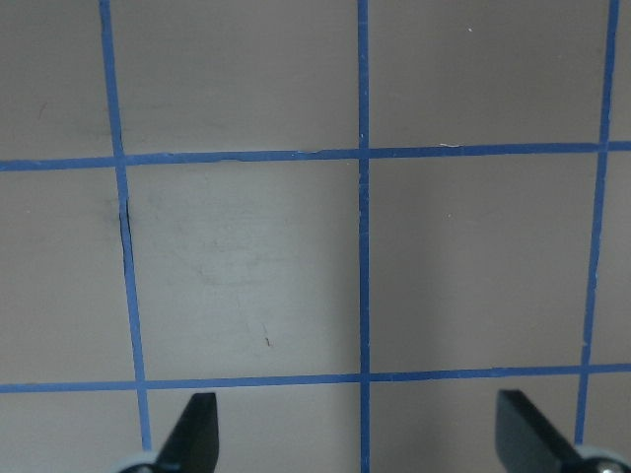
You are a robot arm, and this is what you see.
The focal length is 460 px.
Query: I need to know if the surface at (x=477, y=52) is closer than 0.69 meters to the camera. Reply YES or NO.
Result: YES
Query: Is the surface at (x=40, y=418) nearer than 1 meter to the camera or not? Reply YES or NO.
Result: YES
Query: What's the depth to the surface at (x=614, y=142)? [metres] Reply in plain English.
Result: The camera depth at the surface at (x=614, y=142) is 0.455 meters.
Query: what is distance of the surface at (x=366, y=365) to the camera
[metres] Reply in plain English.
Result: From where the picture was taken, the surface at (x=366, y=365) is about 0.490 meters away.
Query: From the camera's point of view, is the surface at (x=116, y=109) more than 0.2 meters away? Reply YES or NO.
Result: YES
